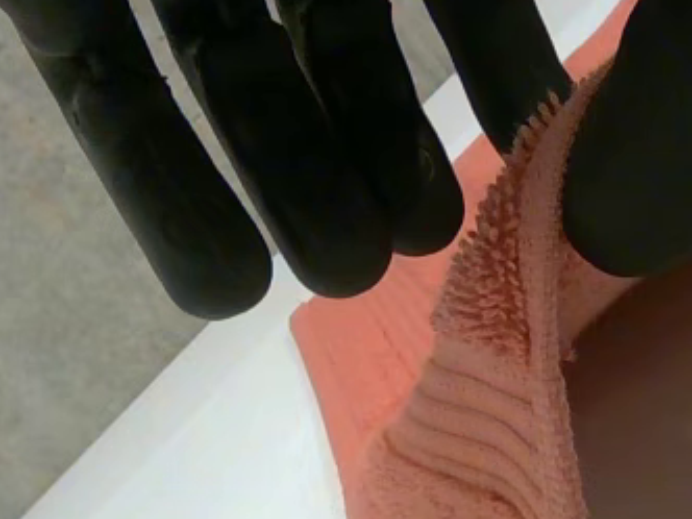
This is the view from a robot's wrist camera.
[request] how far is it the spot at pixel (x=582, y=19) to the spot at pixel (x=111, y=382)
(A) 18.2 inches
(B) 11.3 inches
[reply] A
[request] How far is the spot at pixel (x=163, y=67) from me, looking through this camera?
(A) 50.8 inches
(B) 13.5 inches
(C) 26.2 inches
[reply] C
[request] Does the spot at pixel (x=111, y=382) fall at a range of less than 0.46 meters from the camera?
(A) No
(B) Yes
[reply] A
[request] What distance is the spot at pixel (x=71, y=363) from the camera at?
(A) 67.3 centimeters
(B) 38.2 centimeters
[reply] A
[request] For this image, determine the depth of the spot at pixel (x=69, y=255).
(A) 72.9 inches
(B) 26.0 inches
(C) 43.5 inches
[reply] B
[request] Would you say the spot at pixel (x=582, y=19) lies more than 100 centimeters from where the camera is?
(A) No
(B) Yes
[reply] A
